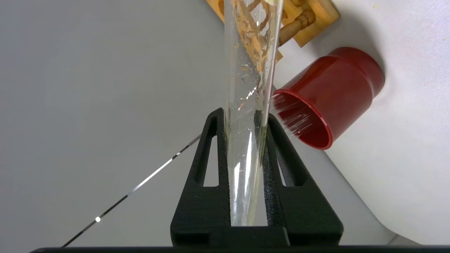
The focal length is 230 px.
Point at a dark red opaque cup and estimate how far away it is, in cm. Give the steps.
Pixel: (336, 86)
Edge pixels: (305, 68), (356, 119)
Span in the image = √((356 - 305)² + (119 - 68)²) = 72 px
True span ≈ 7.3 cm
Distance = focal length × true span / span in the image = 230 × 7.3 / 72 = 23.3 cm
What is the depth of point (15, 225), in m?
0.357
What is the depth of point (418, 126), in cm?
23.9
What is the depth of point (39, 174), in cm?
36.3
